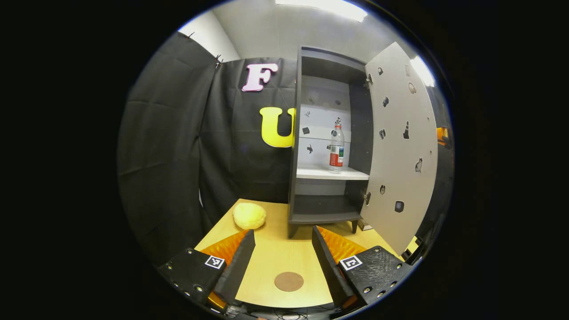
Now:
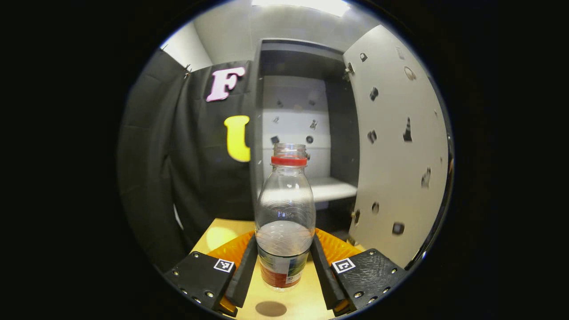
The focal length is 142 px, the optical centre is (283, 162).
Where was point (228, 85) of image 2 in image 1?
[263, 79]
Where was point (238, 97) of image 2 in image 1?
[272, 90]
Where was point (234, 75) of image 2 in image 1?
[268, 70]
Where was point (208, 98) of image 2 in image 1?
[243, 88]
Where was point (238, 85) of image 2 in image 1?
[272, 80]
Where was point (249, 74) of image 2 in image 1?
[282, 70]
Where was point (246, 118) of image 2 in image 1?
[280, 110]
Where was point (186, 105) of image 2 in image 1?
[221, 96]
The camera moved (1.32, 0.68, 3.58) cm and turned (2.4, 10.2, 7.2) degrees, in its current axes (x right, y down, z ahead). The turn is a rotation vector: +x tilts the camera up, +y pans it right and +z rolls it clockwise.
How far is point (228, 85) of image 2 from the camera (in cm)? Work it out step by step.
Same point in image 1: (263, 79)
Lens distortion: too large to triangulate
Estimated depth ≈ 83.9 cm
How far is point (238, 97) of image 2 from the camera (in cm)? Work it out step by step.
Same point in image 1: (272, 90)
Lens distortion: too large to triangulate
Estimated depth ≈ 85.0 cm
